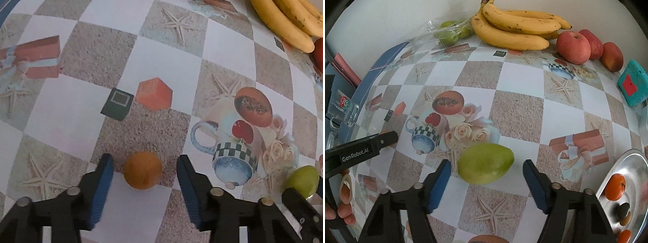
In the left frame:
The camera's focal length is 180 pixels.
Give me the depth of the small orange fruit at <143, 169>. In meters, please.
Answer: I'd say 0.108 m.
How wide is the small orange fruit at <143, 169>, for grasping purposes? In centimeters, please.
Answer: Around 2.6 cm across.
